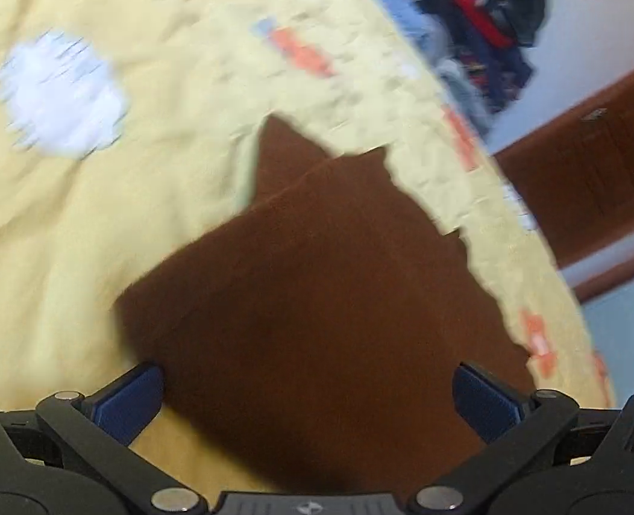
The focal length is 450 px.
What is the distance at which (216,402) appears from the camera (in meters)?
0.148

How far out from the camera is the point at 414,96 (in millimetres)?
536

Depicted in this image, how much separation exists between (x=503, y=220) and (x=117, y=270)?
0.567 metres

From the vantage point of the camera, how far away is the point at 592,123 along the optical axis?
2122mm

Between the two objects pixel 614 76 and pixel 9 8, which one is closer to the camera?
pixel 9 8

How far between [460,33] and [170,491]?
6.976 feet

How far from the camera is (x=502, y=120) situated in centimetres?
233.4

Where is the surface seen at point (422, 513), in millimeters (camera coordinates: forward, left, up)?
(57, -16, -38)

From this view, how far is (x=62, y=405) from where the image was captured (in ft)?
0.273

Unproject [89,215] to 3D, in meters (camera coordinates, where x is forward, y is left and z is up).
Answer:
(0.145, 0.080, 0.015)

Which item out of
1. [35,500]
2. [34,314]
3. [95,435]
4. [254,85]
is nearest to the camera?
[35,500]

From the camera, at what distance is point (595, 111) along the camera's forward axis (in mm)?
2081

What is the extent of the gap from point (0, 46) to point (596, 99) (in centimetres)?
269.0

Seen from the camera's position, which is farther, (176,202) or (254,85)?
(254,85)

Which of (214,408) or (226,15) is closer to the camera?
(214,408)

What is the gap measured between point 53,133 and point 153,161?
0.151 ft

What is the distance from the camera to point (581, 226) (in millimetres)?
2464

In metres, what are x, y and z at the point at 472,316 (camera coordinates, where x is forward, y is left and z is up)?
(0.343, -0.124, -0.047)

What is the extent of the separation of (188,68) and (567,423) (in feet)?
0.758

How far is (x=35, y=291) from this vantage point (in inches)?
4.67

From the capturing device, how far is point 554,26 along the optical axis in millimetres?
1939

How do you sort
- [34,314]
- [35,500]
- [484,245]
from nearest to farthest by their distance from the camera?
[35,500], [34,314], [484,245]
